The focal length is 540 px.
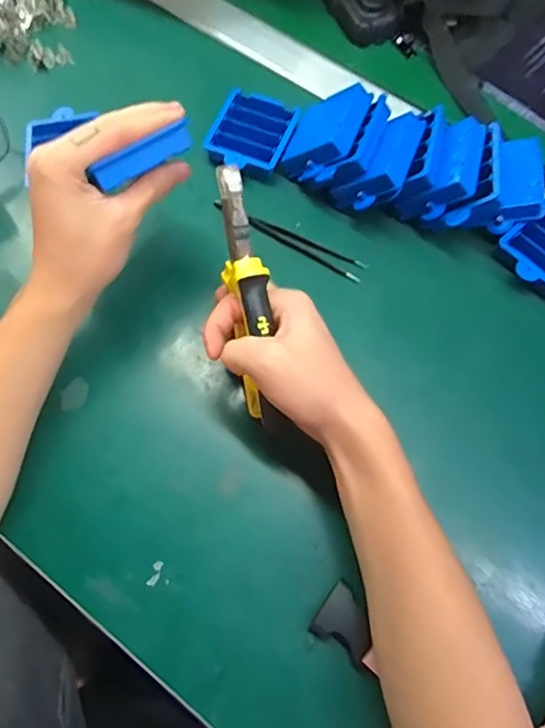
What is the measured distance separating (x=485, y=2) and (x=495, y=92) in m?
0.10

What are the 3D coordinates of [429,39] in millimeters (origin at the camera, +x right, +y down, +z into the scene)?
(145, -299, 518)

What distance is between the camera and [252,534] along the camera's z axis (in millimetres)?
361

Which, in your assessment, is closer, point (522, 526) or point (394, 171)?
point (522, 526)

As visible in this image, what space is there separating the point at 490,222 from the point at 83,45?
0.41 meters

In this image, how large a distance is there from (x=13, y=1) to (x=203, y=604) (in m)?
0.57

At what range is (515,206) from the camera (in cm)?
42.5

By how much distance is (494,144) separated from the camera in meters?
0.42

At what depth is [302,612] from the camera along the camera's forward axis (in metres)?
0.34

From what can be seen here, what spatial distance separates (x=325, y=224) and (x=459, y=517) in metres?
0.25

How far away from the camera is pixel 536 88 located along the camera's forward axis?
50.8cm

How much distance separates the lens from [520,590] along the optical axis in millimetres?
347

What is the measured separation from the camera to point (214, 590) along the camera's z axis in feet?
1.14

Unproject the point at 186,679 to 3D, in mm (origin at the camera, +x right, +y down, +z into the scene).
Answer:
(-54, 198, 324)

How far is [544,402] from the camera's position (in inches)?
15.84

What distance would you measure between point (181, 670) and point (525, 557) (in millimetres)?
236

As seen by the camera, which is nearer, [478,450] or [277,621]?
[277,621]

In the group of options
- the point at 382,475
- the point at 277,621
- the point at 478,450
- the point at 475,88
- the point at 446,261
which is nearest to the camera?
the point at 382,475

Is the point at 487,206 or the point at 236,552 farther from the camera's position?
the point at 487,206

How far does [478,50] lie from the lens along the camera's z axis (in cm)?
51.8

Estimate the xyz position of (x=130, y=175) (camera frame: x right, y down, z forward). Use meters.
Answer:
(-0.087, -0.114, 0.329)

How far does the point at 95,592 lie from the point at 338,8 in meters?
0.55

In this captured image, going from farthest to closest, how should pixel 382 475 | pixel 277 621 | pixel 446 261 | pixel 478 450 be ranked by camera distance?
pixel 446 261, pixel 478 450, pixel 277 621, pixel 382 475
